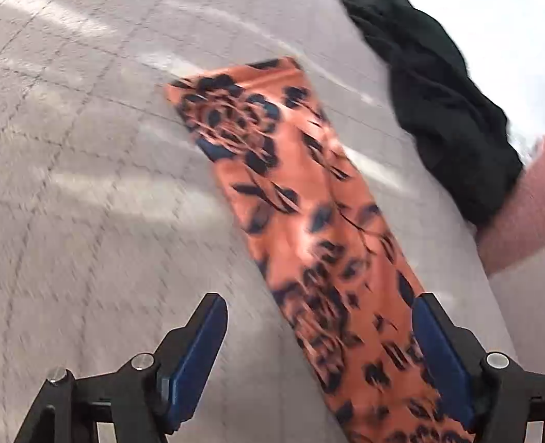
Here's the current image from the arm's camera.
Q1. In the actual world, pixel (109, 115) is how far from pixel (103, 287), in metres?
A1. 0.087 metres

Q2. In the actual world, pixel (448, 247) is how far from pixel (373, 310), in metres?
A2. 0.178 metres

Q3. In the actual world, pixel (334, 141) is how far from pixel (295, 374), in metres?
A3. 0.173 metres

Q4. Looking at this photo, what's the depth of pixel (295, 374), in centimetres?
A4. 16.1 centimetres

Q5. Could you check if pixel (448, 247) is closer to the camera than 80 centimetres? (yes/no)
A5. yes

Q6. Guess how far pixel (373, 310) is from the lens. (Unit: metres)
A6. 0.205 metres

